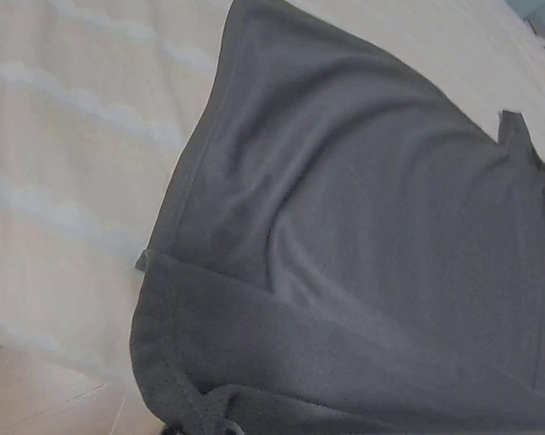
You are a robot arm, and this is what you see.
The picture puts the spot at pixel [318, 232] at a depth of 9 inches.
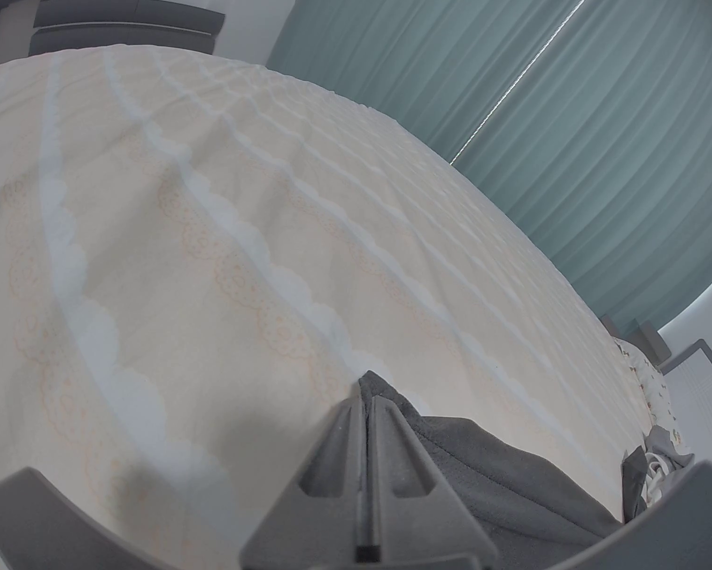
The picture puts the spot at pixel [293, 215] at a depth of 6 inches.
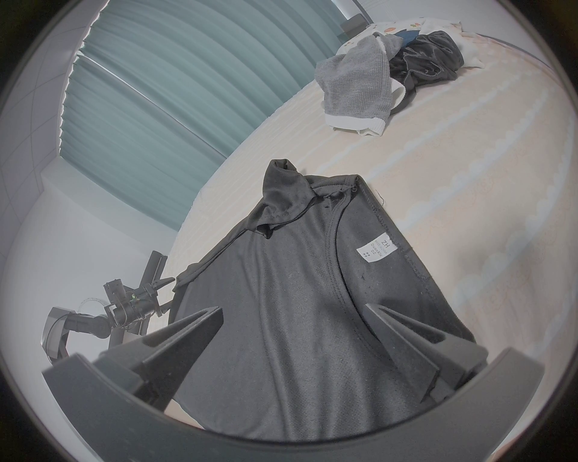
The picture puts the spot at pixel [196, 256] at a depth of 19 inches.
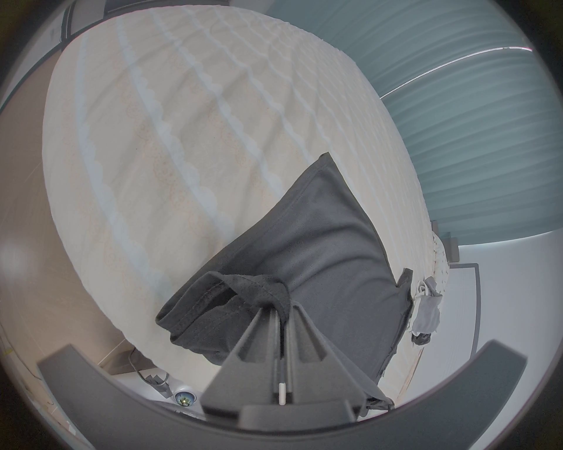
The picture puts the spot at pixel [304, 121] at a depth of 9 inches.
